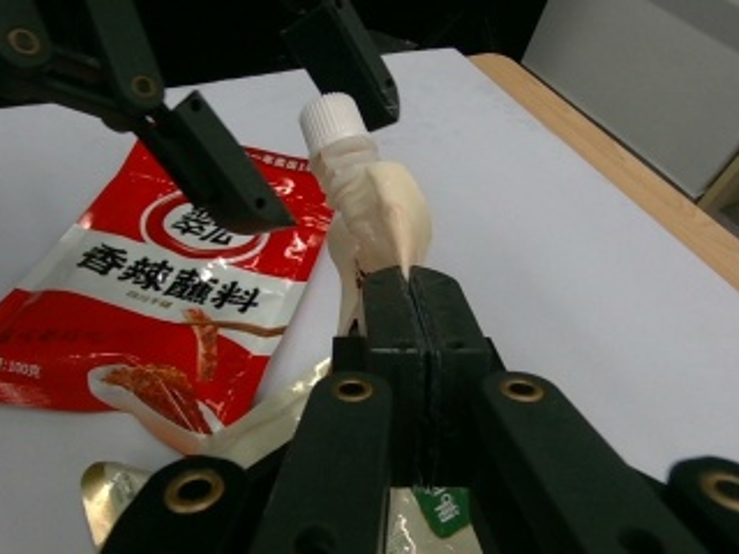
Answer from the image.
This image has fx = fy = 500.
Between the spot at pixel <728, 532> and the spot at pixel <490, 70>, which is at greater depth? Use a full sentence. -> Checking the spot at pixel <728, 532> against the spot at pixel <490, 70>, the farther from the camera turns out to be the spot at pixel <490, 70>.
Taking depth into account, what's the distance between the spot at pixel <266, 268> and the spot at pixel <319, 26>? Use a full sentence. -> A straight line from the spot at pixel <266, 268> to the spot at pixel <319, 26> would be 7.3 inches long.
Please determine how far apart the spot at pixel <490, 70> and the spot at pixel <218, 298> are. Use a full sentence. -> The segment joining the spot at pixel <490, 70> and the spot at pixel <218, 298> has a length of 17.1 inches.
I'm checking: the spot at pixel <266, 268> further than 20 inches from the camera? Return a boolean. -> false
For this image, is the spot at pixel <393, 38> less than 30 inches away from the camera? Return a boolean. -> false
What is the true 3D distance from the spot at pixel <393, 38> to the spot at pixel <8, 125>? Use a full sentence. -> A straight line from the spot at pixel <393, 38> to the spot at pixel <8, 125> would be 56.6 inches long.
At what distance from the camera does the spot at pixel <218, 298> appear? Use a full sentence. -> The camera is separated from the spot at pixel <218, 298> by 11.5 inches.
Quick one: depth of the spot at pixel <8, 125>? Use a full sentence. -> From where the picture was taken, the spot at pixel <8, 125> is about 14.8 inches away.
